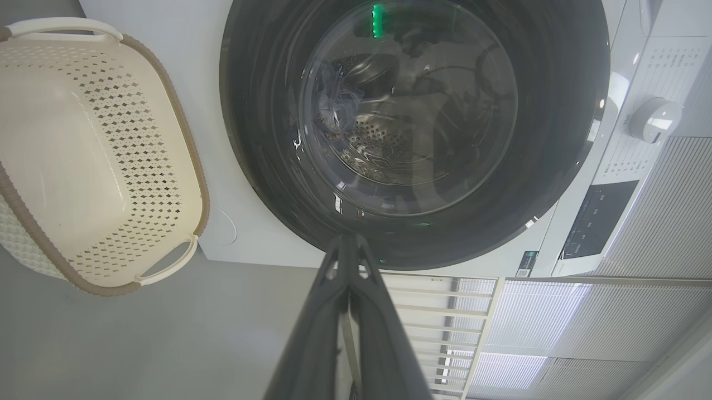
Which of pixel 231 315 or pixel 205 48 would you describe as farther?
pixel 231 315

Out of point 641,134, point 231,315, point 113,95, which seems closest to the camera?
point 641,134

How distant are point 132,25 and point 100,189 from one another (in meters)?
0.25

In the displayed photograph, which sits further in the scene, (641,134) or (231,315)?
(231,315)

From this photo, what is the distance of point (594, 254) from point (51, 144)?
818 mm

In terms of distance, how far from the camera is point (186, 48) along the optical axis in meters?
0.37

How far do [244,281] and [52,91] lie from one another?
0.59m

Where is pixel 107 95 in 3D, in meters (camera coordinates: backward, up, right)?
(-0.387, 0.153, -0.363)

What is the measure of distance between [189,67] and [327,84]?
0.20m

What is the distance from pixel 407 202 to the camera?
434 mm

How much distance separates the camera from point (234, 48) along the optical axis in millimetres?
326

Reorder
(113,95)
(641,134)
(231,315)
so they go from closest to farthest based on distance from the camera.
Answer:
1. (641,134)
2. (113,95)
3. (231,315)

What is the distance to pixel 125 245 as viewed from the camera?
0.40m

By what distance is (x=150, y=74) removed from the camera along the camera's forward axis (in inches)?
14.58

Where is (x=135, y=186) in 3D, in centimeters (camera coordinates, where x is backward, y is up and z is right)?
(-45.1, 2.2, -36.7)

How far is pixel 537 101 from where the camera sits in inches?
12.43

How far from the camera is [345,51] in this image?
0.35m

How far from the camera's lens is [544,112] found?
0.31 meters

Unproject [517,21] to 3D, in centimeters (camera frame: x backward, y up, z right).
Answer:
(-28.5, 19.3, 17.4)

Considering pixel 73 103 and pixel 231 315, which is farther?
pixel 231 315

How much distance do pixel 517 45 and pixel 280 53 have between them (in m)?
0.28

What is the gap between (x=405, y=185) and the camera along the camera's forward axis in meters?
0.43

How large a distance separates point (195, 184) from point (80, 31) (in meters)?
0.24
